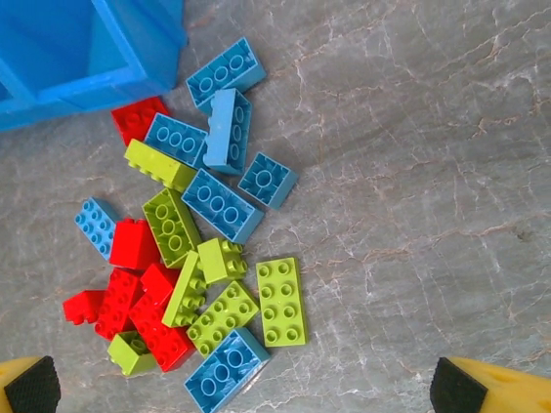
**Ignoring left-right and up-down, how far ahead of the fingers along the approach axis is the lime bricks at <277, 301>? Tell me briefly.**
The lime bricks at <277, 301>: 7 inches.

**Please say if the red brick at <141, 117> is on the left or right of the tool. Tell me briefly.**
The red brick at <141, 117>? left.

**Is the lime bricks at <277, 301> found on the right side of the jaws from the camera's view?**
yep

**camera image wise should i go up or down to be aiming at the red brick at <141, 117>
Tell me briefly.**
Needs to go up.

**20 inches forward along the gripper axis — would that still leave it short of the red brick at <141, 117>?**
nope

